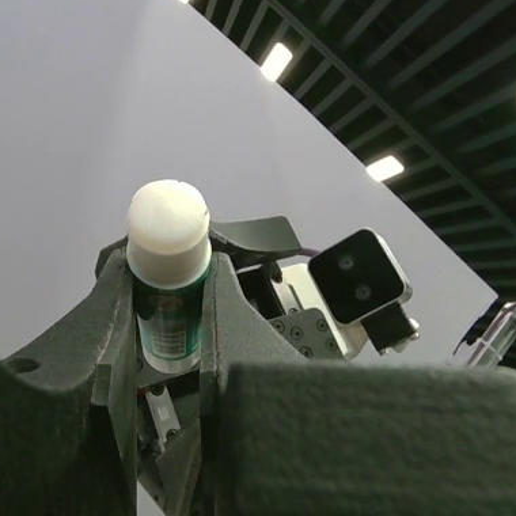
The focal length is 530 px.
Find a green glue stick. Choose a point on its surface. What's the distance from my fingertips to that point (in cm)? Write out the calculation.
Where the fingertips would meet: pixel (175, 264), depth ≈ 14.9 cm
Green glue stick: pixel (170, 217), depth ≈ 11.1 cm
Ahead = object depth - fingertip depth = 11.1 - 14.9 = -3.8 cm
Right of the fingertips ≈ 0.1 cm
Down from the fingertips ≈ -1.4 cm
Total distance = √(ahead² + right² + down²) = √((-3.8)² + 0.1² + (-1.4)²) = 4.1 cm
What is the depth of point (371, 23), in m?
2.327
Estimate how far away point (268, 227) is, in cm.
26.5
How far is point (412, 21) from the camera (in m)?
2.089
